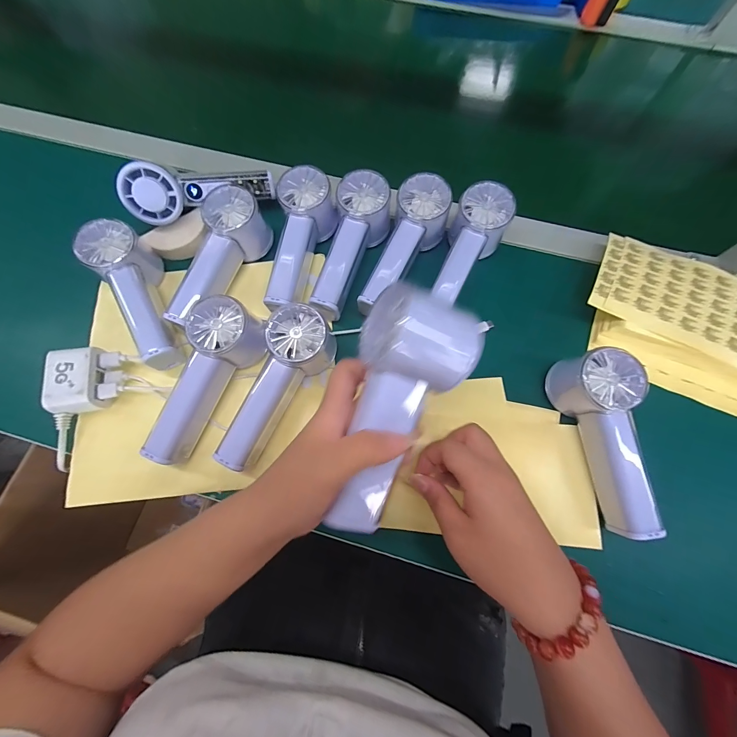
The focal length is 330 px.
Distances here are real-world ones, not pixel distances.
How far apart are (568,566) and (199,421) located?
0.31m

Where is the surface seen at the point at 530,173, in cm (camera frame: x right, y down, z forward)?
(45.5, -54.6, 91.7)

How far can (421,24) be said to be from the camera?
58.9 cm

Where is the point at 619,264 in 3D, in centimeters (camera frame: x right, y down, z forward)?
(25.6, -10.7, 33.5)

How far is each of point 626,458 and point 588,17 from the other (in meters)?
0.65

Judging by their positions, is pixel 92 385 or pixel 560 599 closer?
pixel 560 599

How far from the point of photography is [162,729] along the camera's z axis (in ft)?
0.59

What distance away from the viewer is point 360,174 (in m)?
0.34

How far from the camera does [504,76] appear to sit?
65.6cm

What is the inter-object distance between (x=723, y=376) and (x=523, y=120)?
87.3 cm

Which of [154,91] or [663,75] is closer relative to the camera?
[663,75]

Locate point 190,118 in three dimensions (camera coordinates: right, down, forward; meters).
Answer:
(-0.631, -0.889, 1.164)

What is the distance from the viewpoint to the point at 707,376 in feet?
1.05

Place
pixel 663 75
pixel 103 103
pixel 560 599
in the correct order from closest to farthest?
pixel 560 599 < pixel 663 75 < pixel 103 103

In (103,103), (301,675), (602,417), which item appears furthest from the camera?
(103,103)

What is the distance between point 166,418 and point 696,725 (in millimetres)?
1251

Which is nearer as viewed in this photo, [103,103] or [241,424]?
[241,424]

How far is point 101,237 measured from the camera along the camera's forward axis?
0.32 meters

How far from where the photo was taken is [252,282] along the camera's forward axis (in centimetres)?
37.8

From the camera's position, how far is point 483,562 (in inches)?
8.28

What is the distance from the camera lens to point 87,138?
41.03 inches

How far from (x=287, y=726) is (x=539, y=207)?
3.700 feet

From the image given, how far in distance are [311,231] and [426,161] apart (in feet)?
3.14
